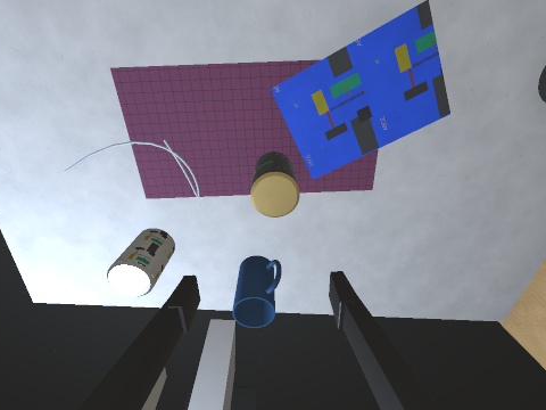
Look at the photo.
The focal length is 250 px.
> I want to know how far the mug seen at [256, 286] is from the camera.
17.2 inches
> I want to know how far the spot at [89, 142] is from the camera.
16.5 inches
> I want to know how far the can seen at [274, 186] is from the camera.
12.7 inches
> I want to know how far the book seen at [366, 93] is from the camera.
14.2 inches
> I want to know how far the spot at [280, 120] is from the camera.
15.9 inches
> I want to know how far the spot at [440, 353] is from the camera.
65.5 inches
